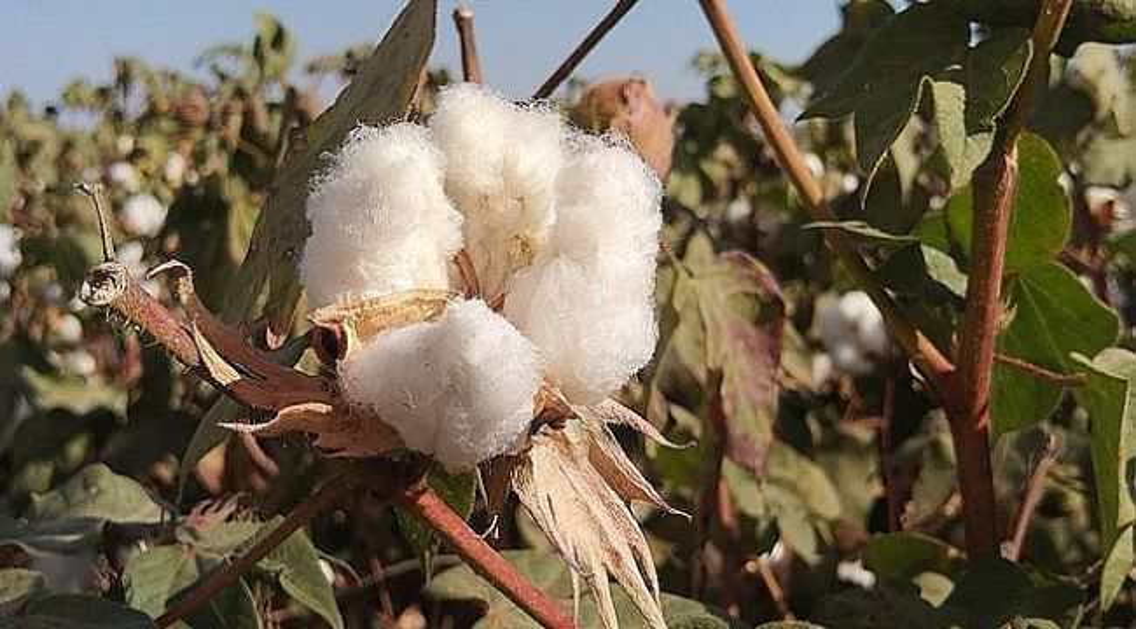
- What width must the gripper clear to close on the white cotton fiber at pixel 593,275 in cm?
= 2.7
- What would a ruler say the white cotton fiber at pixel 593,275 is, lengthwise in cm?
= 5.4
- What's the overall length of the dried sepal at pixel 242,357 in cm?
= 4.5
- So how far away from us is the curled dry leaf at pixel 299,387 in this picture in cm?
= 48.6
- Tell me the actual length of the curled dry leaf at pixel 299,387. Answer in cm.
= 4.4
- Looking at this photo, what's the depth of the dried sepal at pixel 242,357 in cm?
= 48.7
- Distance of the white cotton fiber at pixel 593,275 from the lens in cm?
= 50.0
